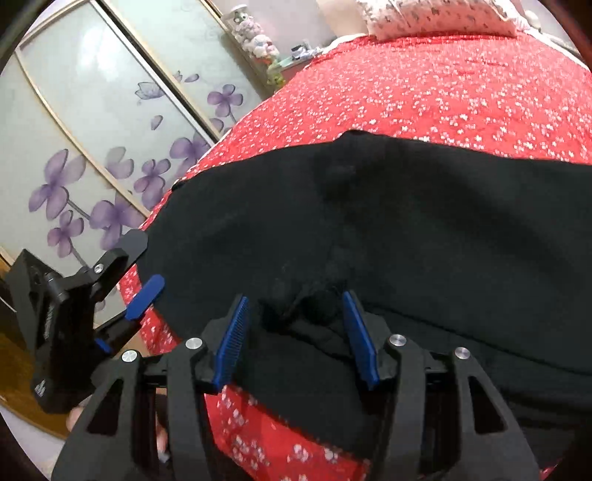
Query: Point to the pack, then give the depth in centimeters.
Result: I don't see the pack anywhere in the frame.
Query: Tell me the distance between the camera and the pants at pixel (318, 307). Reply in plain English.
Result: Close to 12.5 cm.
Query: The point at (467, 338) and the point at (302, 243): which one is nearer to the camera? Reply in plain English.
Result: The point at (467, 338) is closer.
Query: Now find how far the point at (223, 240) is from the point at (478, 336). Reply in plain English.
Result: It's about 21.2 cm.
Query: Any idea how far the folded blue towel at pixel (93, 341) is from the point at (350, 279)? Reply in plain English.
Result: I can't find the folded blue towel in this picture.
